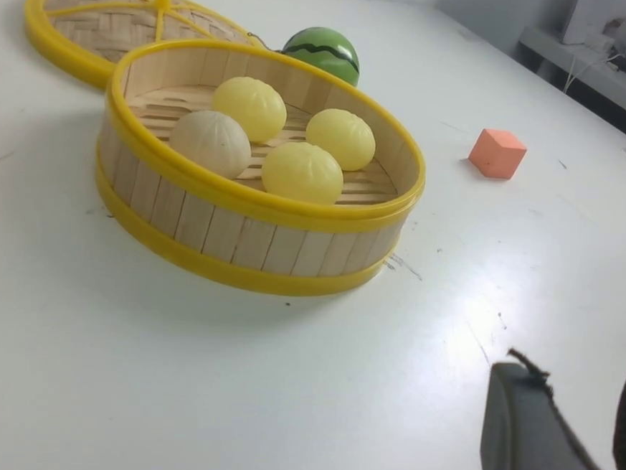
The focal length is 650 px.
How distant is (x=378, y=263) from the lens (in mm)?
446

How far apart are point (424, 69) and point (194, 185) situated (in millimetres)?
568

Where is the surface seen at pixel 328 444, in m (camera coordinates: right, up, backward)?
(0.008, -0.106, -0.325)

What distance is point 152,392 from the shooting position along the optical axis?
1.038ft

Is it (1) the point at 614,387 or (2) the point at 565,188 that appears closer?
(1) the point at 614,387

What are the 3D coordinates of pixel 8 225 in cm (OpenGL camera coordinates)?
(-17.3, 0.5, -37.4)

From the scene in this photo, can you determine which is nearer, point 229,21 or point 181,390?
point 181,390

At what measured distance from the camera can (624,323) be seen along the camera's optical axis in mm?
513

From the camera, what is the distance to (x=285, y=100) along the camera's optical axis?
0.552 meters

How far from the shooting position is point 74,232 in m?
0.387

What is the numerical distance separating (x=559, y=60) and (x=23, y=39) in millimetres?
1072

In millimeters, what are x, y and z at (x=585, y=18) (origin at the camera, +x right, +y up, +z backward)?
(571, 454, -1360)

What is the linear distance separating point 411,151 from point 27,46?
328mm

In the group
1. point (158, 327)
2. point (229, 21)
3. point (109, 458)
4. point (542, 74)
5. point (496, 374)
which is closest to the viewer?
point (496, 374)

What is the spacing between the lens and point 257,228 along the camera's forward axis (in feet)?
1.222

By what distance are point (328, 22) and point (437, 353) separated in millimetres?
588

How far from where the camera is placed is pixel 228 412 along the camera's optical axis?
322 millimetres

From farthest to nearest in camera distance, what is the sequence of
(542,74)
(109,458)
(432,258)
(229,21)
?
1. (542,74)
2. (229,21)
3. (432,258)
4. (109,458)

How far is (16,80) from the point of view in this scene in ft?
1.637

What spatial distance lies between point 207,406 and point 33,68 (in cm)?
33.9

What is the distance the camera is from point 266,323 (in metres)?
0.380

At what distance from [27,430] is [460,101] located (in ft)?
2.145

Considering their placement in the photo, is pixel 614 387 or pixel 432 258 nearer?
pixel 614 387
